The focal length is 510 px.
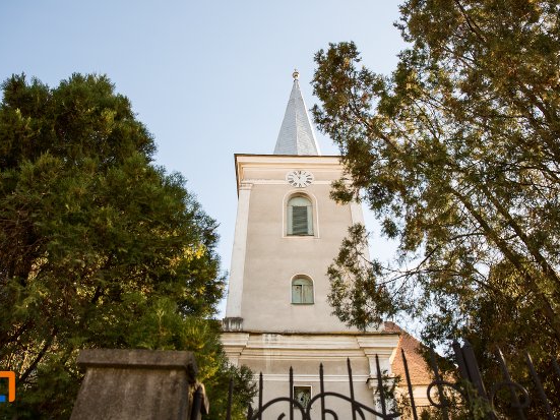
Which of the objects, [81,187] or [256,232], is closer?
[81,187]

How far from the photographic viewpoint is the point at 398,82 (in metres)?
8.99

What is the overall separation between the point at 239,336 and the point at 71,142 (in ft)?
24.5

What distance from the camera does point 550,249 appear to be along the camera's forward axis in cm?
665

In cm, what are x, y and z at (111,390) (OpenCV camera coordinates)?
(-113, 120, 342)

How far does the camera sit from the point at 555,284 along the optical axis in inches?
269

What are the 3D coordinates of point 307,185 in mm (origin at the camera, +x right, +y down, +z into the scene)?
(1118, -992, 20671)

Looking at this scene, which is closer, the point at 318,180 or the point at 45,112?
the point at 45,112

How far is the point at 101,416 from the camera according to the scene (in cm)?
333

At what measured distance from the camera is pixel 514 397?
359 centimetres

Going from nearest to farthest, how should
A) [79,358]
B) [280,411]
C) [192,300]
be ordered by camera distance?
[79,358], [192,300], [280,411]

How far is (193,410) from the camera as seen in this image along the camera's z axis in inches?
140

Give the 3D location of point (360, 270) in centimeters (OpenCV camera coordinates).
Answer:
(157, 118, 994)

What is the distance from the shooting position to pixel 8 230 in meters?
8.08

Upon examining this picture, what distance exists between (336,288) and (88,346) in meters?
4.86

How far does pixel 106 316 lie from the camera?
315 inches

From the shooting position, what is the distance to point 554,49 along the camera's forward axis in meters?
7.09

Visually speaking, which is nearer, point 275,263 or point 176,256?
point 176,256

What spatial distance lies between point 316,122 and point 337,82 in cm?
86

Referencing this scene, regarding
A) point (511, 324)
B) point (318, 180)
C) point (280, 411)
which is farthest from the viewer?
point (318, 180)

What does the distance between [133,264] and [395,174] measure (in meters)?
4.73

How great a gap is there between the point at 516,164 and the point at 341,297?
4261 millimetres

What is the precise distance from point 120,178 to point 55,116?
2.33 m
